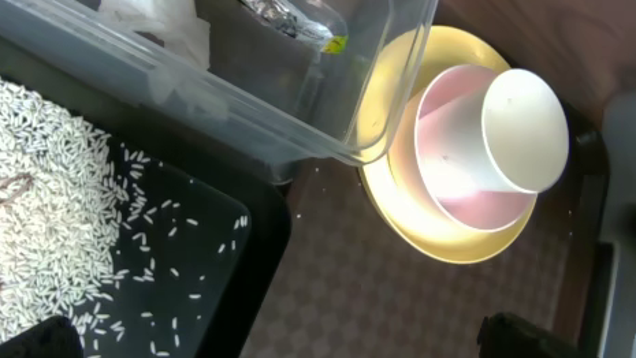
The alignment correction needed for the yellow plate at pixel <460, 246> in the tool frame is 5.6 inches right and 4.9 inches down.
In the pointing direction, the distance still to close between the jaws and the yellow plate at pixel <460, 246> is 8.5 inches.
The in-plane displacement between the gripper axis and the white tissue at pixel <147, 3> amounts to 2.9 inches left and 2.1 inches up.
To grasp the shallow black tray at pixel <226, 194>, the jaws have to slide left.
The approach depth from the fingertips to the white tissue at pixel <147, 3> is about 7.9 inches.
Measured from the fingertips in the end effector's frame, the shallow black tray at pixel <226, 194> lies 1.3 inches left, 2.4 inches down and 7.2 inches forward.
